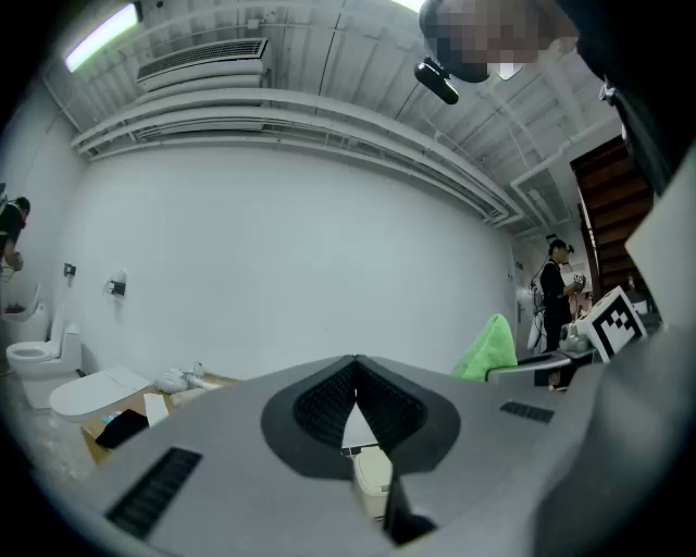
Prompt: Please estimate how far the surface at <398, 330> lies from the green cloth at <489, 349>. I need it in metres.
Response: 1.14 meters

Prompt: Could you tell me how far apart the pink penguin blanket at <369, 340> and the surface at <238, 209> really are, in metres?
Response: The camera can't see the pink penguin blanket from here.

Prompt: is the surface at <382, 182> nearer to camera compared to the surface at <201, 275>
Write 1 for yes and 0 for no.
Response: 0

